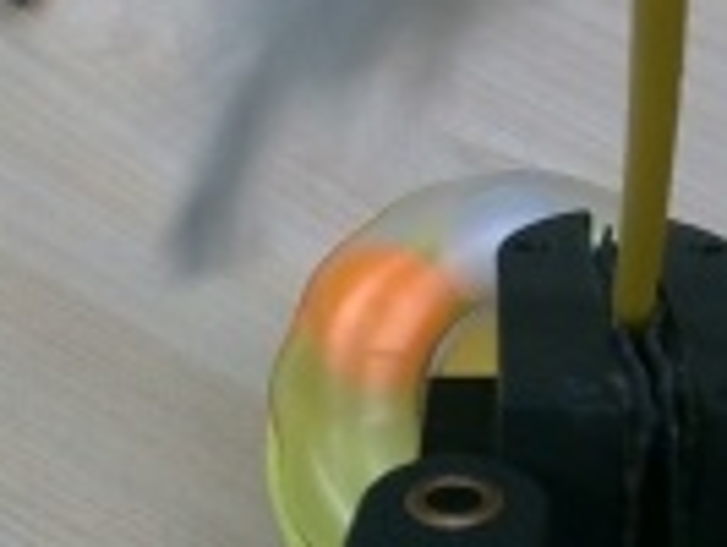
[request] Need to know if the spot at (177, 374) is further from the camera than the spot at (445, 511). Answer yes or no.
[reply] yes
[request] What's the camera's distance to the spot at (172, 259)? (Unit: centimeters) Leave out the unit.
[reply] 25.7
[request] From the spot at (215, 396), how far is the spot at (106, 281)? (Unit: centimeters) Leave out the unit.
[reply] 3.4
